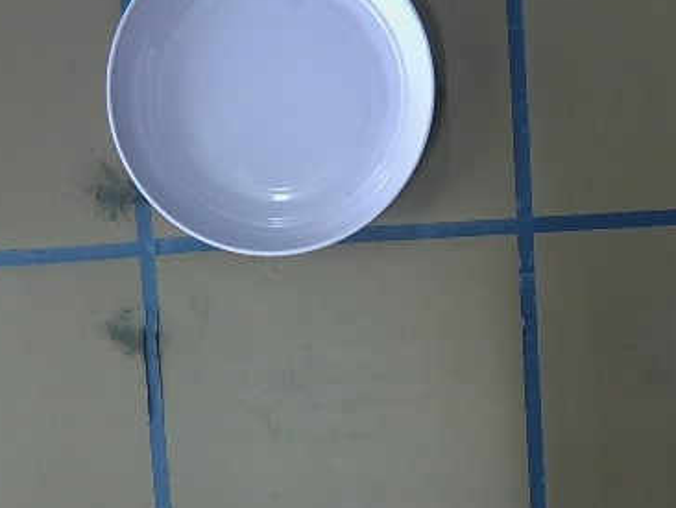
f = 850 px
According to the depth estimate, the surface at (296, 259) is 542 mm from the camera.
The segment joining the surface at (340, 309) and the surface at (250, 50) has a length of 171 mm.
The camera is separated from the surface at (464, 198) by 526 mm.
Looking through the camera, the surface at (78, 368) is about 566 mm away.
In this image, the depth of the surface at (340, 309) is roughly 540 mm.
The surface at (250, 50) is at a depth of 535 mm.
